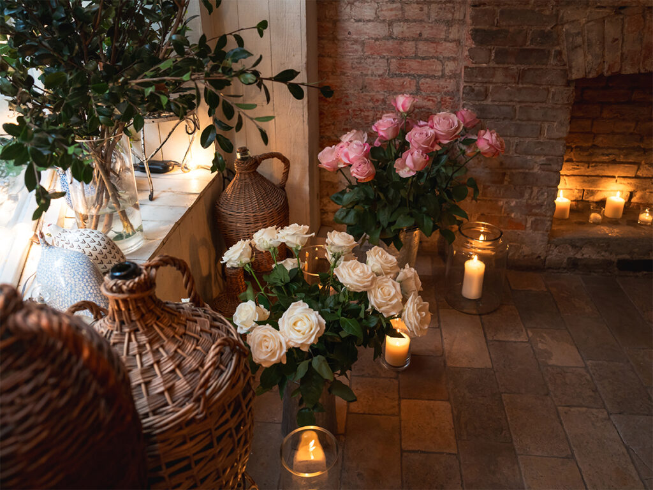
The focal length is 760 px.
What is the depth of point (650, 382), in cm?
221.9
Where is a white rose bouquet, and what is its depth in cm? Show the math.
Location: (321, 312)
Opposite edges: (240, 332), (420, 284)
Span in pixels = √((420 − 240)² + (332 − 284)²) = 186 px
Actual span ≈ 42.0 cm
Distance from the camera = focal length × actual span / span in pixels = 760 × 42.0 / 186 = 171.6 cm
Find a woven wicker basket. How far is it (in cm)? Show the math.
Location: (253, 204)
Opposite edges: (254, 157), (254, 269)
Span in pixels = 269 − 157 = 112 px
Actual span ≈ 33.8 cm
Distance from the camera = focal length × actual span / span in pixels = 760 × 33.8 / 112 = 229.4 cm
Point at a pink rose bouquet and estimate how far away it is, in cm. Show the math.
Location: (409, 171)
Opposite edges: (335, 213), (493, 131)
Span in pixels = √((493 − 335)² + (213 − 131)²) = 178 px
Actual span ≈ 54.4 cm
Distance from the camera = focal length × actual span / span in pixels = 760 × 54.4 / 178 = 232.3 cm
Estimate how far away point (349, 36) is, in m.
2.532
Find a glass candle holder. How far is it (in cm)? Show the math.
Location: (476, 268)
Opposite edges: (470, 313), (481, 221)
Span in pixels = √((481 − 470)² + (313 − 221)²) = 93 px
Actual span ≈ 30.5 cm
Distance from the camera = focal length × actual span / span in pixels = 760 × 30.5 / 93 = 249.2 cm
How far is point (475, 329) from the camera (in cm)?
243.2
